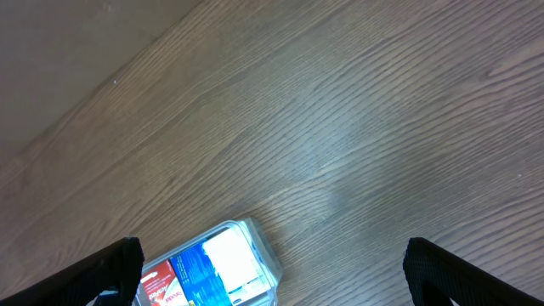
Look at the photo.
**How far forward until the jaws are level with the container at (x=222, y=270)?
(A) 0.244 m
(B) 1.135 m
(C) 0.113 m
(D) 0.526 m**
A

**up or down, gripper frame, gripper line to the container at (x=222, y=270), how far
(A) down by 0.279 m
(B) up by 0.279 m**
A

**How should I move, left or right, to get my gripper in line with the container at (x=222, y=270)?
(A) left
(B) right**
A

